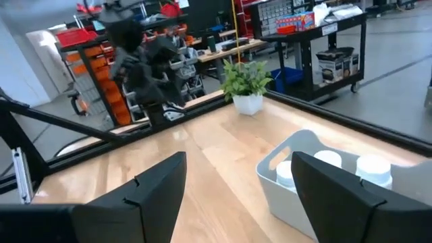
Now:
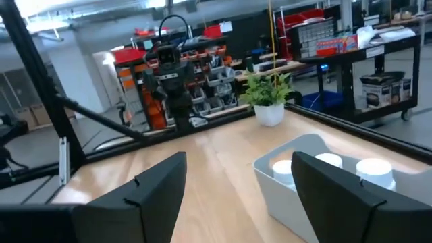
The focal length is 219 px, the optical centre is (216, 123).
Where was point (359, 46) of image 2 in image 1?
[316, 24]
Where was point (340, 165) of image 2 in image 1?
[340, 164]
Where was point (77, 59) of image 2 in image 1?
[6, 41]
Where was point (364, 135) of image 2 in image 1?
[344, 122]
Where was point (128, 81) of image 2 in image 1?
[79, 66]
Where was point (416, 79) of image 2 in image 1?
[362, 55]
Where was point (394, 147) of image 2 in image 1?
[372, 133]
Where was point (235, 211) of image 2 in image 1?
[237, 215]
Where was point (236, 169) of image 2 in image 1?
[226, 166]
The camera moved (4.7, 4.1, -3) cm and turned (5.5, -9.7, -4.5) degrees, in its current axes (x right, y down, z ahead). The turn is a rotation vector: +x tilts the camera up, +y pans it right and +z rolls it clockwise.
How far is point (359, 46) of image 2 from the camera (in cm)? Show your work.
Same point in image 1: (316, 24)
Lens distortion: small
Without the rotation = (316, 24) rotated by (-5.5, 9.7, 4.5) degrees = (367, 50)
Disparity in x = 367 - 359 = 8 px, too small to triangulate
Depth by eye ≈ 190.6 cm
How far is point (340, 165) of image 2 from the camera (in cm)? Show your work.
Same point in image 1: (340, 164)
Lens distortion: small
Without the rotation = (340, 164) rotated by (-5.5, 9.7, 4.5) degrees = (394, 206)
Disparity in x = 394 - 340 = 54 px
Pixels from centre = 394 - 216 = 178 px
Depth = (focal length * move right - pixels from centre * move ahead) / disparity = (219 * 4.7 - 178 * (-3)) / 54 = (1029.3 - (-534)) / 54 = 1563.3 / 54 = 28.9 cm
